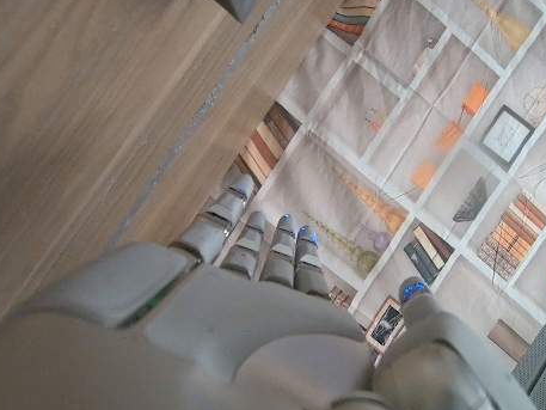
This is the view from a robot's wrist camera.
> Of the two, the spot at [86, 242] and the spot at [342, 89], which is closest to the camera?
a. the spot at [342, 89]
b. the spot at [86, 242]
b.
> 40 centimetres: is the spot at [519, 98] farther than that from the camera?
a. Yes
b. No
a.
> Of the spot at [2, 57] and the spot at [387, 152], which is a longer way from the camera?
a. the spot at [387, 152]
b. the spot at [2, 57]
a.
> What's the range from the camera to the spot at [325, 34]?
a. 60 centimetres
b. 40 centimetres
c. 90 centimetres
d. 26 centimetres
a.
> depth of the spot at [380, 344]
a. 31 centimetres
b. 60 centimetres
b.
